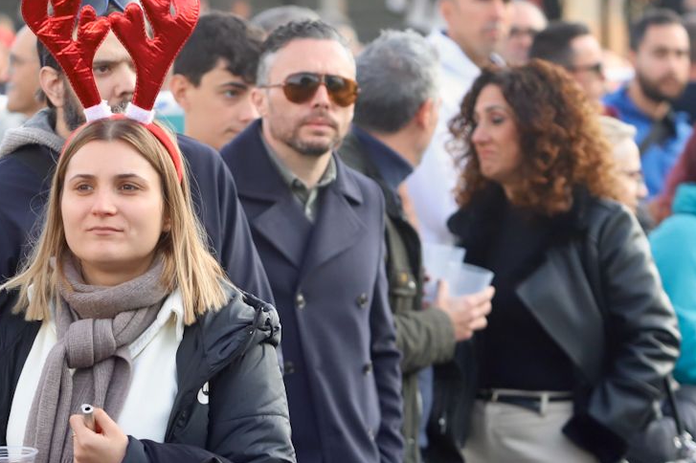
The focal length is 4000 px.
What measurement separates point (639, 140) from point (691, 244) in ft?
18.1

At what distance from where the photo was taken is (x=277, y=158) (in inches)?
436

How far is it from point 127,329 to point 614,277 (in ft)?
14.0

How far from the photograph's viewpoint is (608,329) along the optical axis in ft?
39.2

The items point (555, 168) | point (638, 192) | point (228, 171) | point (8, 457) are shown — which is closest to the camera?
point (8, 457)

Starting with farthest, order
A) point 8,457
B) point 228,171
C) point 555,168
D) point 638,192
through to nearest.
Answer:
point 638,192 → point 555,168 → point 228,171 → point 8,457

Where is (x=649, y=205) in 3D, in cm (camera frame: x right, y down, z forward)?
(119, -10, 1591)

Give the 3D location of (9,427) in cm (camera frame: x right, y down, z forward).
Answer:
(-68, 39, 795)

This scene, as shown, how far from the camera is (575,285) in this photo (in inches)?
468

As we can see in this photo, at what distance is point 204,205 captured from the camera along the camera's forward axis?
32.2ft

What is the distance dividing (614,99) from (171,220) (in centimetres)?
1197

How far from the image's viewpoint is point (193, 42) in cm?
1246

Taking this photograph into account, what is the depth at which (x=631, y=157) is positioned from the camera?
1354cm

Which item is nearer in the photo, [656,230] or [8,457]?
[8,457]

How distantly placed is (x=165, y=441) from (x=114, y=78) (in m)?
3.07

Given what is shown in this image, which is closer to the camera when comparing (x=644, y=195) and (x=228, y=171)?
(x=228, y=171)

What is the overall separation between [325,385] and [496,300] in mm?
1561

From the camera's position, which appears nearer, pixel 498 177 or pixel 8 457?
pixel 8 457

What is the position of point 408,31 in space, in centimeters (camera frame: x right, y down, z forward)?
(20, -67, 1346)

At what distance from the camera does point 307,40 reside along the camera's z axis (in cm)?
1109

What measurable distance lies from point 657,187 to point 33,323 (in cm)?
1016

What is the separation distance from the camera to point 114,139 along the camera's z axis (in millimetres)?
7940

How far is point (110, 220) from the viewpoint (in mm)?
7834
